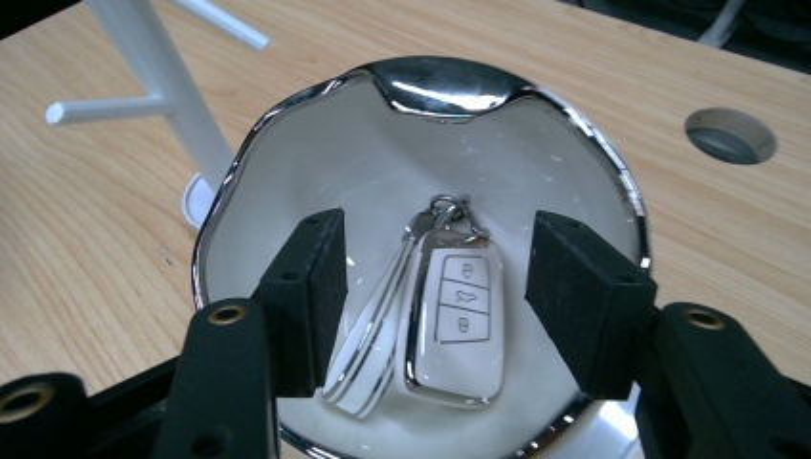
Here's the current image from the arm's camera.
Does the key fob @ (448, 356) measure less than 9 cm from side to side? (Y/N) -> Y.
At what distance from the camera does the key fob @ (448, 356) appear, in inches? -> 5.6 in.
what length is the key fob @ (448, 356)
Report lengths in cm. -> 6.5 cm.
